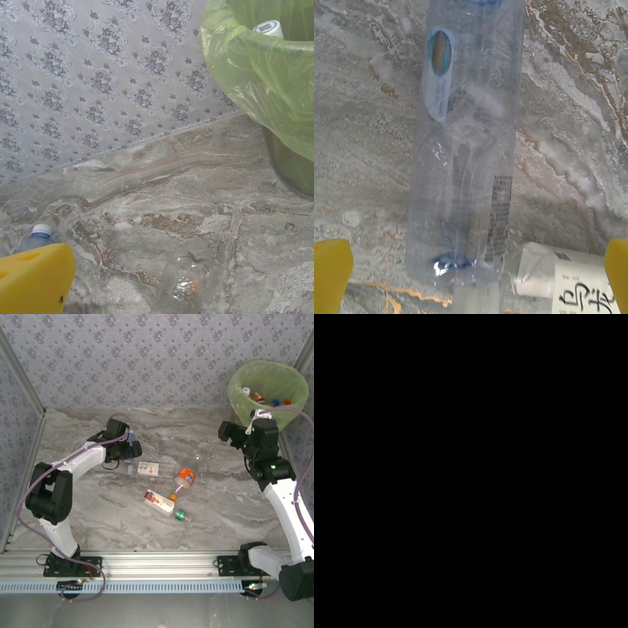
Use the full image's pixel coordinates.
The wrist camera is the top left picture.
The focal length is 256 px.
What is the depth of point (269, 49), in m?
0.200
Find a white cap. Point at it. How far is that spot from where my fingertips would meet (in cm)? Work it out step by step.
Where the fingertips would meet: at (197, 253), depth ≈ 9.3 cm
White cap: at (268, 27), depth ≈ 26.2 cm
Forward = object depth - fingertip depth = 26.2 - 9.3 = 16.9 cm
Right of the fingertips ≈ 7.6 cm
Down from the fingertips ≈ -16.9 cm
Distance = sqrt(forward^2 + right^2 + down^2) = sqrt(16.9^2 + 7.6^2 + (-16.9)^2) = 25.1 cm
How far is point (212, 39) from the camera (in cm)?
23.9
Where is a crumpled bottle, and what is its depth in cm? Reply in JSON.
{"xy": [184, 284], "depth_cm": 37.9}
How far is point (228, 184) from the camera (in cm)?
46.0
